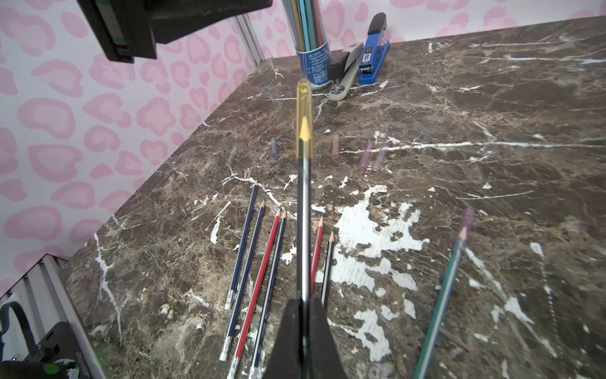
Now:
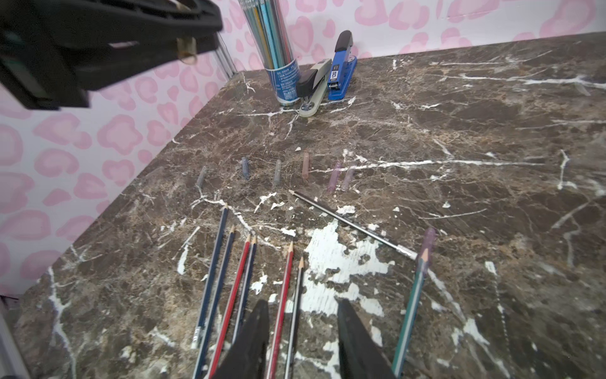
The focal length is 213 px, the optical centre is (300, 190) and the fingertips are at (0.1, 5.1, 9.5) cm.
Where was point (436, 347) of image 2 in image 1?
[473, 322]
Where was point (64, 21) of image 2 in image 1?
out of view
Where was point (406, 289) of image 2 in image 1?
[442, 266]
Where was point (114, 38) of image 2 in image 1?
out of view
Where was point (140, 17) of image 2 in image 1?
out of view
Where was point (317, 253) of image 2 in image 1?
[347, 229]
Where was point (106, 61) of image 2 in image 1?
[175, 8]
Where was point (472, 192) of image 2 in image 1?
[517, 173]
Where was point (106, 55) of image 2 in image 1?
[176, 2]
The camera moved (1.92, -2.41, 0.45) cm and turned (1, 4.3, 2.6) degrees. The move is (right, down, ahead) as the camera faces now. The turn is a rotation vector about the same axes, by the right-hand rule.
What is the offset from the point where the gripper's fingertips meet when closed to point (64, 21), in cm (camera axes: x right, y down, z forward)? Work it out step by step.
Match in image 1: out of view, so can't triangulate
Depth by eye ≈ 8.2 cm
Right of the camera ≈ -9.2 cm
Down from the camera ≈ -6.1 cm
Offset = (right, down, depth) - fingertips = (-9.2, -6.1, 8.2) - (0.1, 5.1, 9.5) = (-9.3, -11.2, -1.3) cm
Would closing now pinch that exact spot? no
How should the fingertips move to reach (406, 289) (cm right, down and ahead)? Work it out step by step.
Match in image 1: (442, 266)
Lens distortion: small
With the camera's turn undone = (442, 266) rotated by (-1, -4.3, -2.6) degrees = (424, 261)
Parallax in y = 261 - 289 = -28 px
Pixels from centre = 261 - 190 = 71 px
Depth = (focal length · move down - pixels from centre · move ahead) / parallax = (213 · (-2.41) - 71 · 0.45) / (-28) = (-513.33 - 31.95) / (-28) = -545.28 / (-28) = 19.5 cm
Right of the camera ≈ 9.8 cm
Down from the camera ≈ 8.5 cm
Offset = (right, down, depth) - fingertips = (9.8, 8.5, 19.5) - (0.1, 5.1, 9.5) = (9.7, 3.4, 10.0) cm
Would closing now pinch that exact spot? no
